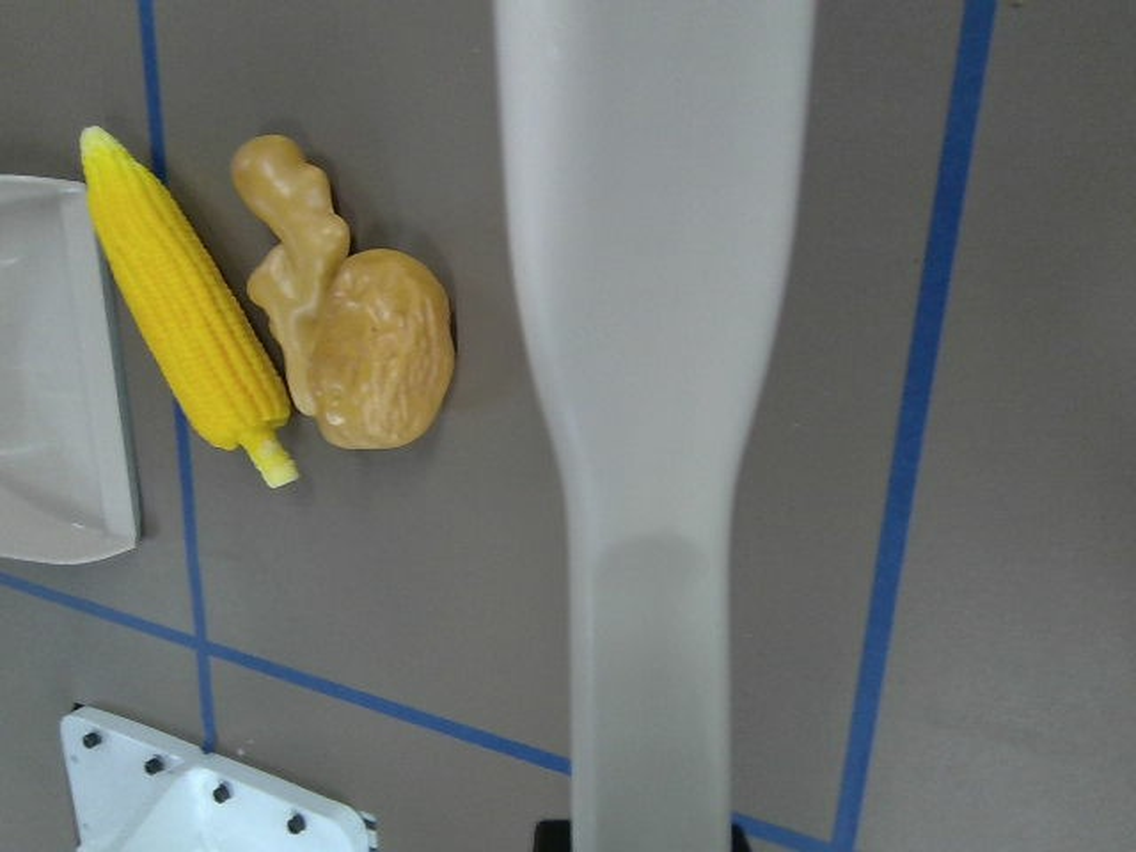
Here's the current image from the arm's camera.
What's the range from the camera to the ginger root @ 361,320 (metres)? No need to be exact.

0.36 metres

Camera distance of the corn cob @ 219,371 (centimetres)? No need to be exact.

42 centimetres

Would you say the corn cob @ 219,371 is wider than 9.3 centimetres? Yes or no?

No

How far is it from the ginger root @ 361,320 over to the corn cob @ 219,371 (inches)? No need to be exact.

4 inches

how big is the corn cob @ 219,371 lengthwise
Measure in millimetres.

213 millimetres

